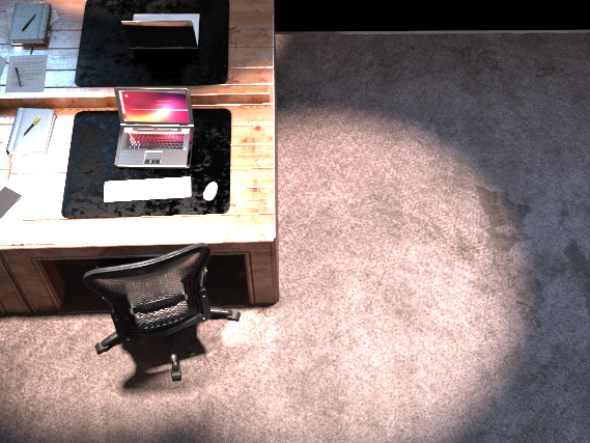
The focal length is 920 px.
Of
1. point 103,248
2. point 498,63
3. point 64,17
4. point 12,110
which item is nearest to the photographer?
point 103,248

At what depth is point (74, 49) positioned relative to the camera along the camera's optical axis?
539cm

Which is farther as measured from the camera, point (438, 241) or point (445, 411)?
point (438, 241)

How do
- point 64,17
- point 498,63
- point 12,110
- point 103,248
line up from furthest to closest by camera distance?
point 498,63 → point 64,17 → point 12,110 → point 103,248

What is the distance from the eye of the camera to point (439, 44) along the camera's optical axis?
636 centimetres

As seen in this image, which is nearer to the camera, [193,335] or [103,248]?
[103,248]

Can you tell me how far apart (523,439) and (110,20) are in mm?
3347

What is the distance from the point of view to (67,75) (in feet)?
17.3

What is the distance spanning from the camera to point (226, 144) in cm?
502

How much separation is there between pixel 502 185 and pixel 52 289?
2747 millimetres

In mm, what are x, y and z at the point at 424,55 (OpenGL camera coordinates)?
(900, 1155, -6305)

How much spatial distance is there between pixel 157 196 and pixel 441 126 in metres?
2.08

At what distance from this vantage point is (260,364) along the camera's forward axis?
5160 mm

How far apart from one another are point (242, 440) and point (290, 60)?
2.63m

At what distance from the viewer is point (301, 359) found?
517 cm

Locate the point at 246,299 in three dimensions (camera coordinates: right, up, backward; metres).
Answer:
(-0.27, -0.44, -5.36)

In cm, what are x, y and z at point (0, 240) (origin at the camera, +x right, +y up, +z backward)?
(-145, -9, -474)

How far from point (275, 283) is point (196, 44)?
1.44 metres

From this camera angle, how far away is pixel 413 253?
18.0ft

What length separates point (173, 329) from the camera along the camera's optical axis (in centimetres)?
482

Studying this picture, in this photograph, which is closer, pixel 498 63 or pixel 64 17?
pixel 64 17

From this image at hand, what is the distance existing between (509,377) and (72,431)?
7.74 ft

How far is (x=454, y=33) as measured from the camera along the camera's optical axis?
641 cm
